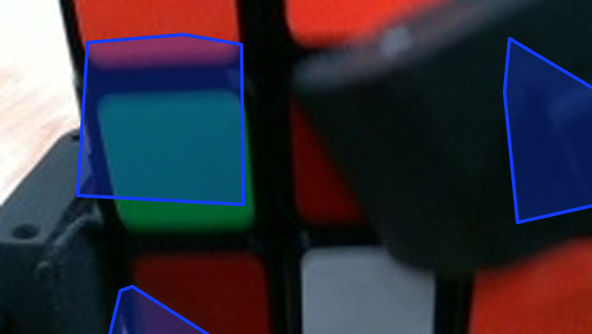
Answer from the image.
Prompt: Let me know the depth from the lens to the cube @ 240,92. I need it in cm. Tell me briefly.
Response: Approximately 6.1 cm.

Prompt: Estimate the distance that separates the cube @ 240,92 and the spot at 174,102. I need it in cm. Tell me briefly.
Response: Around 0.6 cm, point to point.

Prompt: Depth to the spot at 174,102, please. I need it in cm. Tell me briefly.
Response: 6.2 cm.

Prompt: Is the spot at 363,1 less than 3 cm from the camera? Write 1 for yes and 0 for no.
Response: 0

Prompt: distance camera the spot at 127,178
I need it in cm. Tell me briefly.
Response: Close to 7.0 cm.

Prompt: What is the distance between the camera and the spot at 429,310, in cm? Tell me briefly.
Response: Roughly 7.2 cm.

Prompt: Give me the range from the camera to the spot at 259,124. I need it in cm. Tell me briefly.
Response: 6.3 cm, roughly.

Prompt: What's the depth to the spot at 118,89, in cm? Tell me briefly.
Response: Looks like 6.2 cm.

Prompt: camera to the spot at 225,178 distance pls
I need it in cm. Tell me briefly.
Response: Somewhere near 6.5 cm.

